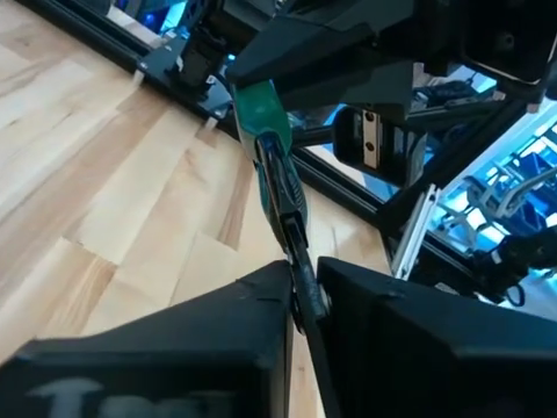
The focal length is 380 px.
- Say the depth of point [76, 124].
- 34.7 centimetres
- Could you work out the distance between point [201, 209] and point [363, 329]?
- 31.7 centimetres
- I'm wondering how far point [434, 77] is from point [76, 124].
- 31.2 centimetres
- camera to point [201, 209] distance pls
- 37.0 centimetres
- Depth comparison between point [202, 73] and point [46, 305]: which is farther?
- point [202, 73]
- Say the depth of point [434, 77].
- 18.3 centimetres
